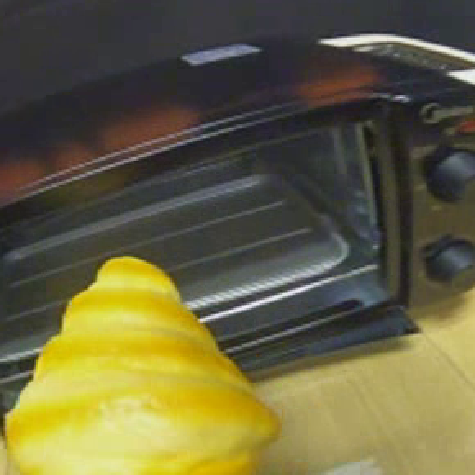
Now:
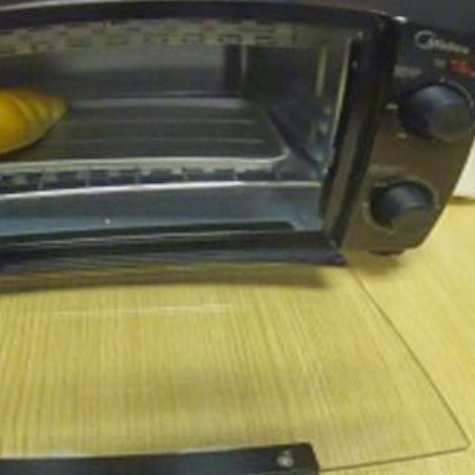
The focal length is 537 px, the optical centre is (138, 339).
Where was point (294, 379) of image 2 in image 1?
[403, 445]
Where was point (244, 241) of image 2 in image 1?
[324, 326]
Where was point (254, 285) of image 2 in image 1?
[344, 360]
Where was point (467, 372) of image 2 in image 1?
out of view
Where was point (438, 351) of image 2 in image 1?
out of view
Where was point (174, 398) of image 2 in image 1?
out of view
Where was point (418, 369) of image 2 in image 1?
out of view
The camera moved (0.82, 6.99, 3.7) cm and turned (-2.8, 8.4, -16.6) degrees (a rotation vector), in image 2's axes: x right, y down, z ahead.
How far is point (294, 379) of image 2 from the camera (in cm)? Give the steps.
Match in image 1: (403, 445)
Lens distortion: too large to triangulate
Depth by eye ≈ 26.8 cm
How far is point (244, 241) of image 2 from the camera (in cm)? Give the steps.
Match in image 1: (324, 326)
Lens distortion: too large to triangulate
Depth by eye ≈ 31.8 cm
